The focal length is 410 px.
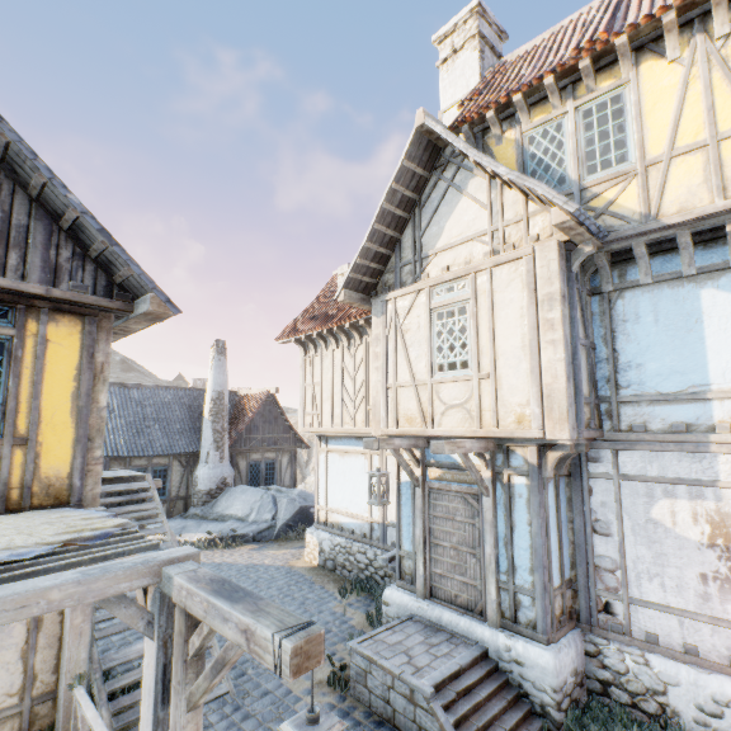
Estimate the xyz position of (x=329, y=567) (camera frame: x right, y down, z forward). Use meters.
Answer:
(-1.06, 5.92, 11.69)

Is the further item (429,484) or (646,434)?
(429,484)

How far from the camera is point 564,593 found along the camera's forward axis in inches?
250

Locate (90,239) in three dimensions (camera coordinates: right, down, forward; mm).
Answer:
(-3787, -1735, 5546)

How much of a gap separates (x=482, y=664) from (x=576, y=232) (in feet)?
21.4

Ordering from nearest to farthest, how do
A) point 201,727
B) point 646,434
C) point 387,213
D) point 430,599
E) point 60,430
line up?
1. point 201,727
2. point 60,430
3. point 646,434
4. point 430,599
5. point 387,213

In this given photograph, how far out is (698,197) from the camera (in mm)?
5665

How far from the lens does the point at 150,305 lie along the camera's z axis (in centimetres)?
575

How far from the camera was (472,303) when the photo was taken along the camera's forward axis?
721cm

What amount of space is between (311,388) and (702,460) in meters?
9.30

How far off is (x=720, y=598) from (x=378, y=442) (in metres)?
5.08

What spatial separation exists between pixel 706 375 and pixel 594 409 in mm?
1459

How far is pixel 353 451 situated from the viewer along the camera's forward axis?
11.7 m

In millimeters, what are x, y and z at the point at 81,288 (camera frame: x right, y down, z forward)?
(-3996, -1077, 5649)

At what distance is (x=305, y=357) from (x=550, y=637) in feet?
30.9

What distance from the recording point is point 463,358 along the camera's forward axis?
23.9ft

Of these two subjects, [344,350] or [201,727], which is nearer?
[201,727]

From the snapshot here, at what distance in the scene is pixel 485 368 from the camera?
6.94 m

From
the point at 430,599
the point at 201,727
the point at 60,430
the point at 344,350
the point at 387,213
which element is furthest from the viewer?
the point at 344,350

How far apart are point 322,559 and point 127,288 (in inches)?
369

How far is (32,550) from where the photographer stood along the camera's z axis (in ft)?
11.1

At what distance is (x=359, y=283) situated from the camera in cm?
917

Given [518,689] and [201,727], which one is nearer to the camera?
[201,727]
